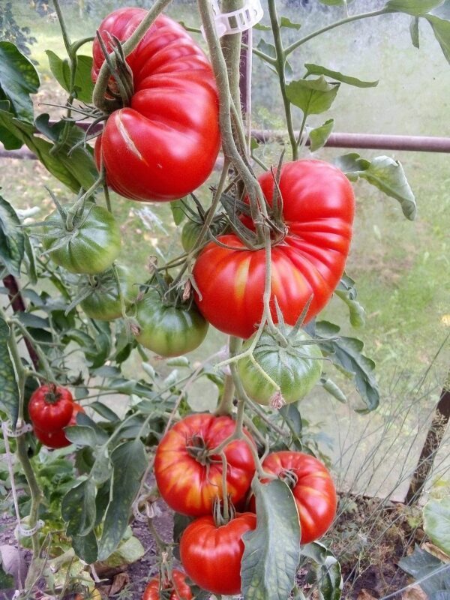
the small red tomato at pixel [199, 468] depth (from camera) = 20.3 inches.
the tomato cluster at pixel [205, 487] distance to camera = 20.0 inches.
the green leaf at pixel [122, 493] camera distance = 22.9 inches.
the large ribbed red tomato at pixel [160, 112] distance to camera = 14.1 inches.
